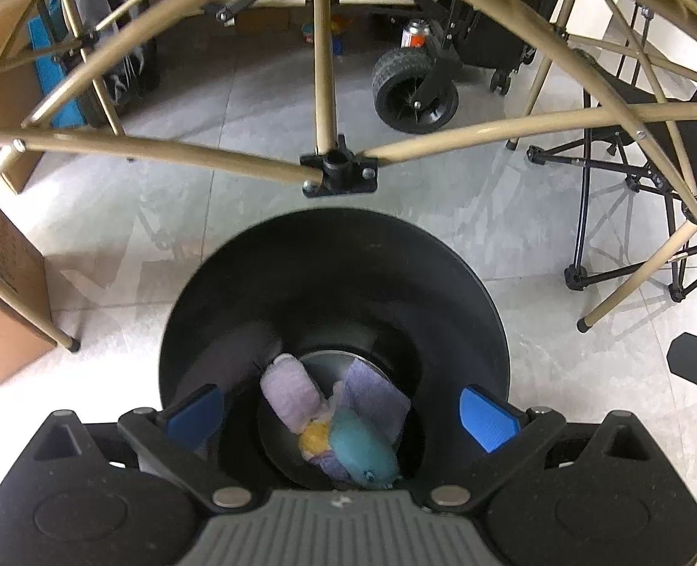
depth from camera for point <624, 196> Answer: Around 71.3 centimeters.
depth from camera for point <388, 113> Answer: Around 68.1 centimeters.
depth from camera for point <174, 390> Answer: Around 20.7 centimeters.
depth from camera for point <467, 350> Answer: Around 27.3 centimeters.
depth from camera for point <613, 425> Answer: Around 7.5 centimeters.
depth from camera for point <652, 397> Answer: Around 47.6 centimeters.
